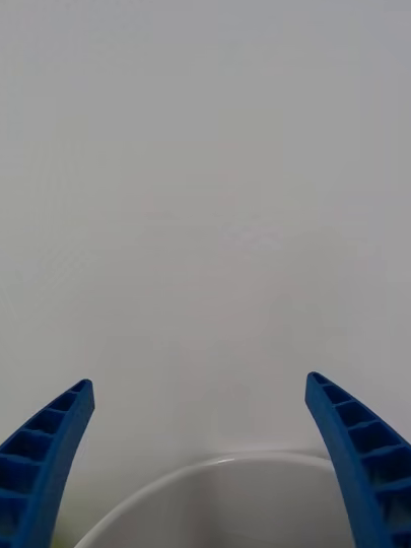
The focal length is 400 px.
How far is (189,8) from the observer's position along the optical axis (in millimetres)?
193

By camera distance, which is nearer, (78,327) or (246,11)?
(246,11)

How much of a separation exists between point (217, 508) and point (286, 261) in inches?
6.18

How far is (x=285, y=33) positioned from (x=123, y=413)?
0.757 feet

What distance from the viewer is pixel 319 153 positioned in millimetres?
200

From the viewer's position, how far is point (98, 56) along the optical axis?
0.20m

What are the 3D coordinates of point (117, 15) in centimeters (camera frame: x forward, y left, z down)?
(19.7, 4.4, -13.0)

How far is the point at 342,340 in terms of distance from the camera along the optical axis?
0.711 ft

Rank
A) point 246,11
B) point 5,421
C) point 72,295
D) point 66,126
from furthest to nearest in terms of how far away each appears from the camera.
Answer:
1. point 5,421
2. point 72,295
3. point 66,126
4. point 246,11

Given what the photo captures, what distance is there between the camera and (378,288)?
21.0 centimetres

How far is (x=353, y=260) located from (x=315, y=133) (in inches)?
2.68

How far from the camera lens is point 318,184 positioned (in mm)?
204

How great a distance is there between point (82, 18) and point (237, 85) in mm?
87

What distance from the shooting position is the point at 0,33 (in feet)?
0.67

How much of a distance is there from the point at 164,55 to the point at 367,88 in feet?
0.33

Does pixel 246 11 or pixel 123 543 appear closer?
pixel 246 11

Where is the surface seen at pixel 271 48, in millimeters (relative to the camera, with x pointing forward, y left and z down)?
(193, -32, -110)

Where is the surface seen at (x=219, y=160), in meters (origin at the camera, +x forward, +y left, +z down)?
(0.206, -0.007, -0.059)

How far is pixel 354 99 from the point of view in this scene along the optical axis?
0.637 ft

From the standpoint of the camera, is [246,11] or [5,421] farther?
[5,421]

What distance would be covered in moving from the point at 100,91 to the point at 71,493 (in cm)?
26.3

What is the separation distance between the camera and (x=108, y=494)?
0.894 ft

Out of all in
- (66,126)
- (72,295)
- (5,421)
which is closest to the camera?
(66,126)
